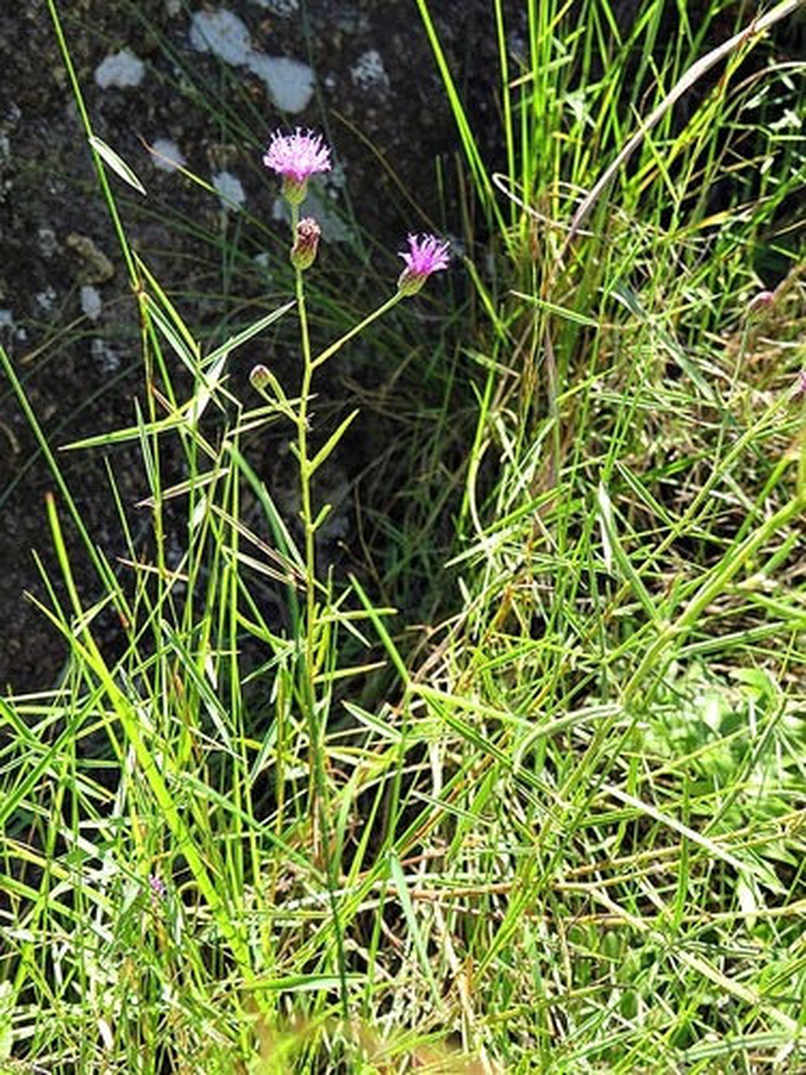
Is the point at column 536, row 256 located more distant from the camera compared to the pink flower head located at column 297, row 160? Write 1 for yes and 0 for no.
1
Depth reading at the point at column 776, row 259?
110.9 centimeters.
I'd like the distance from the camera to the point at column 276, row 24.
105.8 centimeters.
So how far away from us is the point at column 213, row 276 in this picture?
103.5 centimeters.
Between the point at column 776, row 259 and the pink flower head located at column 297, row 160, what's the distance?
41.5 centimeters.
